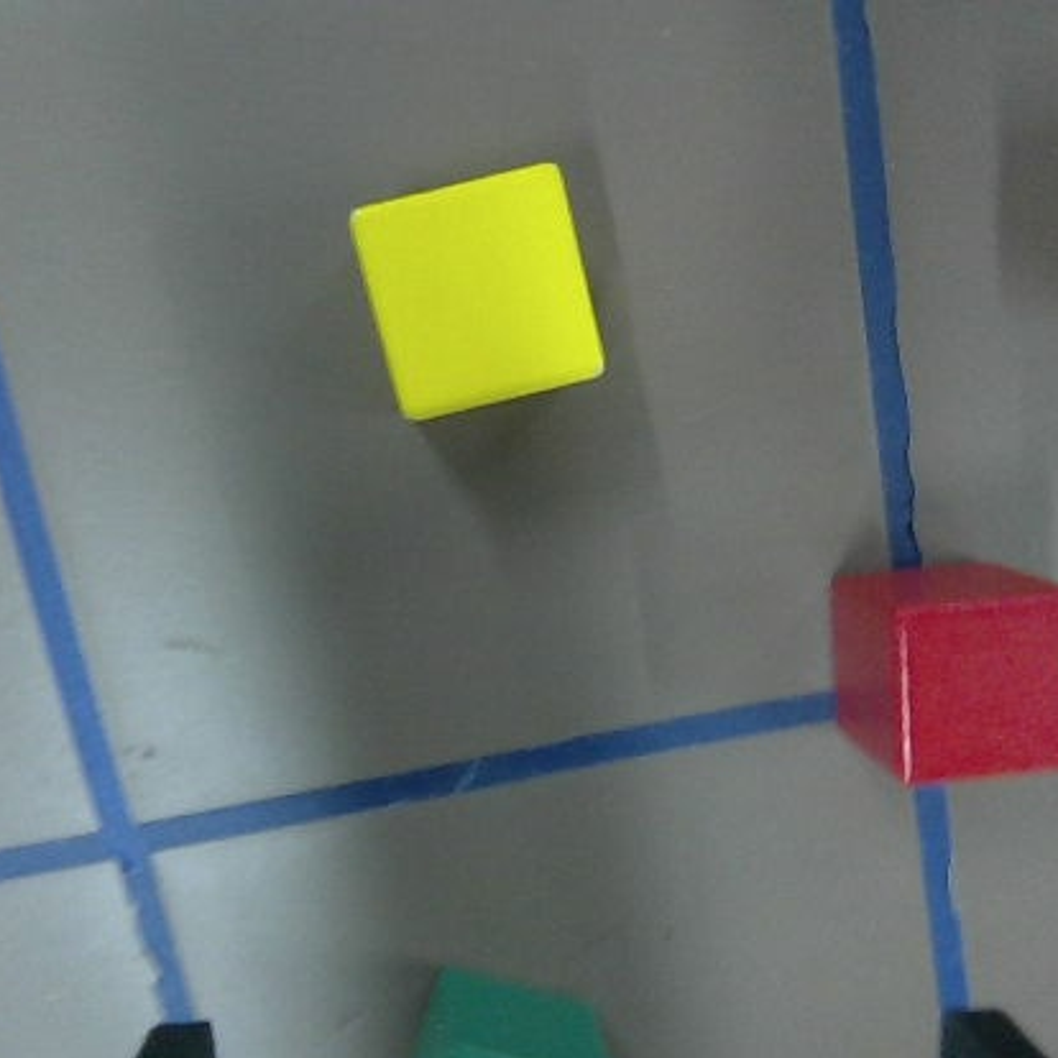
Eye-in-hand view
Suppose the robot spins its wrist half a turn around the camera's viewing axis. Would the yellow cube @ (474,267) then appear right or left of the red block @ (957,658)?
right
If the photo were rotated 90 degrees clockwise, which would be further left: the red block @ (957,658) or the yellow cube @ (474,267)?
the red block
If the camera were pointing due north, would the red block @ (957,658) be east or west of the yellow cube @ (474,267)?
east
